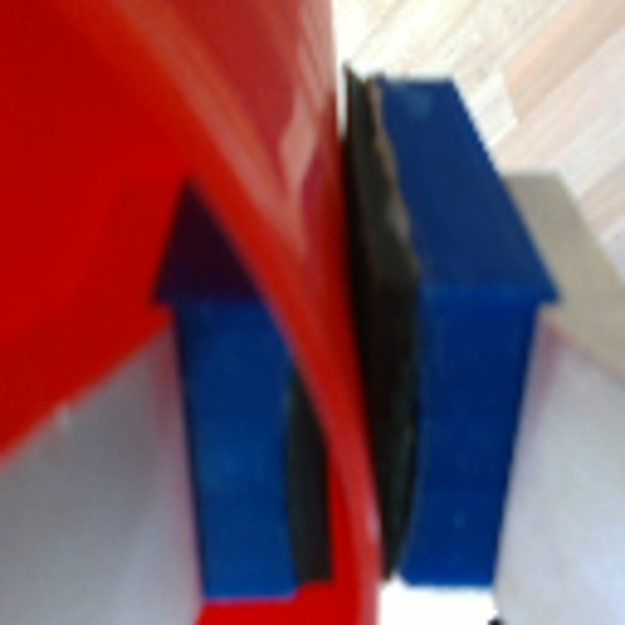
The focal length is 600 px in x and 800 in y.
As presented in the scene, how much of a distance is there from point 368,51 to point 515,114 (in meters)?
0.108

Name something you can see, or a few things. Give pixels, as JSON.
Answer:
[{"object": "red cup", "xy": [109, 207]}]

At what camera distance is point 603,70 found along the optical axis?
401mm

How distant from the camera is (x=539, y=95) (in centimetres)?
40.4

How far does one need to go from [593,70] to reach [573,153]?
0.044 m

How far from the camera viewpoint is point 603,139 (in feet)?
1.390

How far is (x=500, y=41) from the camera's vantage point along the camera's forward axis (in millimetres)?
385

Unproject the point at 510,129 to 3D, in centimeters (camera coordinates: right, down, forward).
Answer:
(13.4, -9.2, 41.2)

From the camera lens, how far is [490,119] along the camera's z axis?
407 millimetres

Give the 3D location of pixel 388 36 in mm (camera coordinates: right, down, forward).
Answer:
(46, -127, 375)

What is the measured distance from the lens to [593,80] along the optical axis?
1.325 feet

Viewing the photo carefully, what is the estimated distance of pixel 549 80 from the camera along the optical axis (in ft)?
1.313

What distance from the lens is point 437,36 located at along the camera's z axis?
1.243 feet
